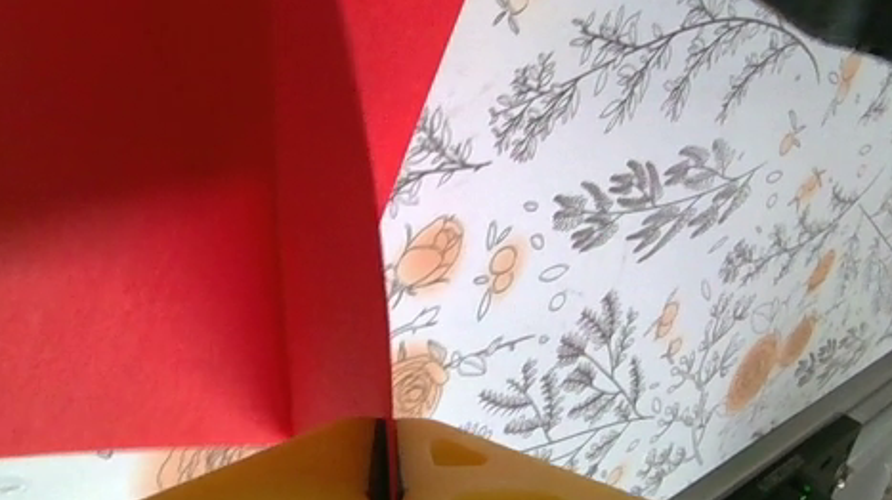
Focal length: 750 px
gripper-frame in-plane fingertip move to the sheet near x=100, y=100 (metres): left: 0.042 / up: 0.034
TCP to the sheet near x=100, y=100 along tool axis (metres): 0.033
